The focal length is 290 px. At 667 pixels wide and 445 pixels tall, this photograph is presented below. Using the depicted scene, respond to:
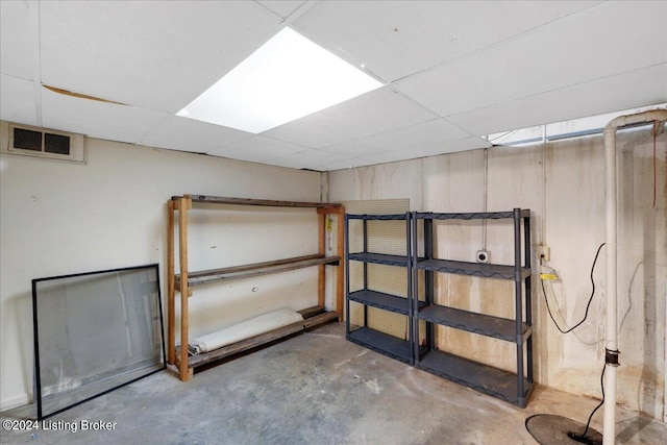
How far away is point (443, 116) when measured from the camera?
186 cm

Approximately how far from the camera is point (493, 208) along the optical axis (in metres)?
2.62

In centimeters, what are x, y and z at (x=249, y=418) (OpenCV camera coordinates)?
(-59, 138, 203)

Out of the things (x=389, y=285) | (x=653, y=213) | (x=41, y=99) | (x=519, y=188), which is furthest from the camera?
(x=389, y=285)

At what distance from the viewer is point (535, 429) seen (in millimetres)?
1908

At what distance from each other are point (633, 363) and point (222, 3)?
319cm

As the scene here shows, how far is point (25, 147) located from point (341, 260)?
10.2 feet

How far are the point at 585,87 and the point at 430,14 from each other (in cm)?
107

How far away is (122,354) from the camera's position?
2443 millimetres

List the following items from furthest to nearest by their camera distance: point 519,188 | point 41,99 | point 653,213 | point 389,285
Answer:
point 389,285
point 519,188
point 653,213
point 41,99

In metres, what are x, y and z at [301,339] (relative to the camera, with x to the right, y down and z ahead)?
(-0.37, 1.36, 3.35)

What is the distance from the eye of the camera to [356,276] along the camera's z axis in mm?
3736

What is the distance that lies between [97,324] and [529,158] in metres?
3.81

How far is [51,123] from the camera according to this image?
6.59 feet

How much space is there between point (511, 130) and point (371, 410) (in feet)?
7.60

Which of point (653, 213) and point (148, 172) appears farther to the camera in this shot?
point (148, 172)

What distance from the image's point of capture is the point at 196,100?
5.48ft

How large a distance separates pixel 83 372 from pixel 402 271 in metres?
2.97

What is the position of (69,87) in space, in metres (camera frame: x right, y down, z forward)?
(-1.32, -0.68, 1.44)

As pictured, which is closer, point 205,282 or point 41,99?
point 41,99

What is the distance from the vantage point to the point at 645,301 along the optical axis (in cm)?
199

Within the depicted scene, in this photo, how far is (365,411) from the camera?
2115 mm

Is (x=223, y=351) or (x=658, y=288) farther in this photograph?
(x=223, y=351)
